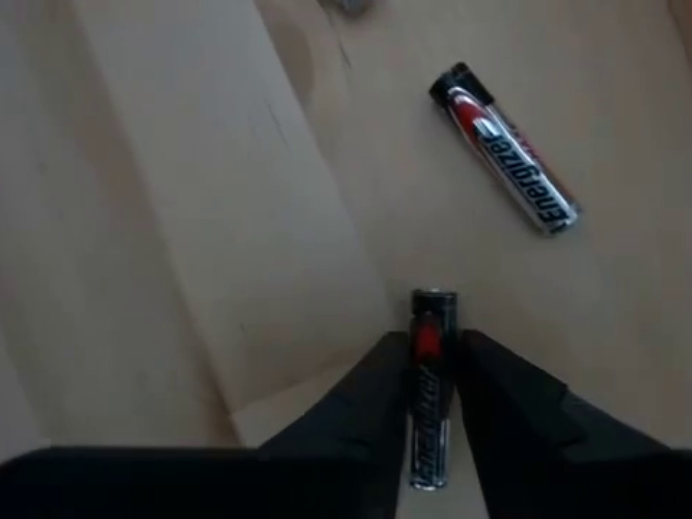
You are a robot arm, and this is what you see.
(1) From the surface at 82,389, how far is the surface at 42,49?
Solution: Roughly 0.078 m.
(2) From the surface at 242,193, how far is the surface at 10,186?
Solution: Roughly 0.055 m.
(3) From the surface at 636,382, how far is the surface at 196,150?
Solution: Roughly 0.107 m.
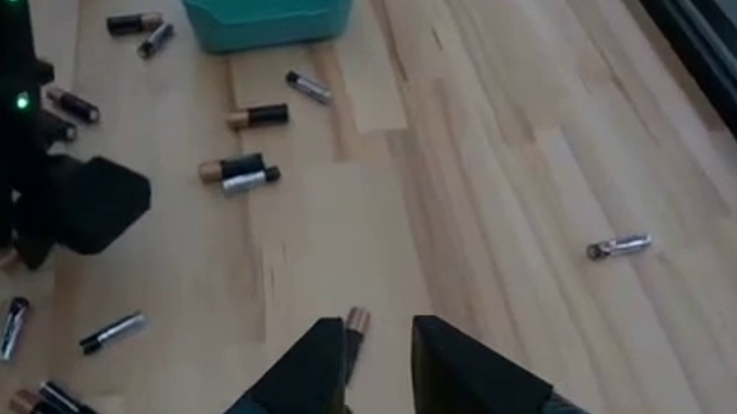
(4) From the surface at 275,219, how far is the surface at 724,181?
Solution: Roughly 0.338 m.
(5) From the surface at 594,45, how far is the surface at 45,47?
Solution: Roughly 0.488 m.
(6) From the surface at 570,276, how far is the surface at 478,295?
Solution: Roughly 0.065 m.
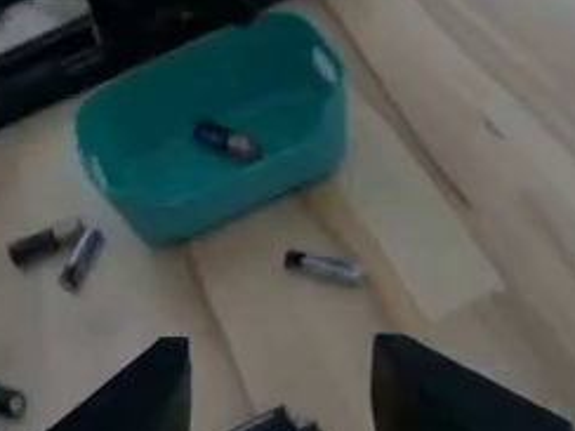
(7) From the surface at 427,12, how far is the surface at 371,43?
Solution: Roughly 0.045 m.
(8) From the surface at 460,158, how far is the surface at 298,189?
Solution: Roughly 0.092 m.
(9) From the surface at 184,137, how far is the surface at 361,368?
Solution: Roughly 0.209 m.
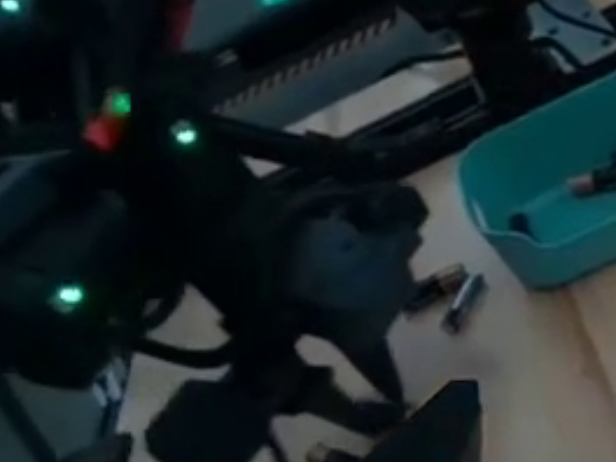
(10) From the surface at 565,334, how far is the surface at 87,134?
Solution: Roughly 0.257 m.
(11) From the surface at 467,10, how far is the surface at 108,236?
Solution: Roughly 0.306 m.
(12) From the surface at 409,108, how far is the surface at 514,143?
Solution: Roughly 0.182 m.
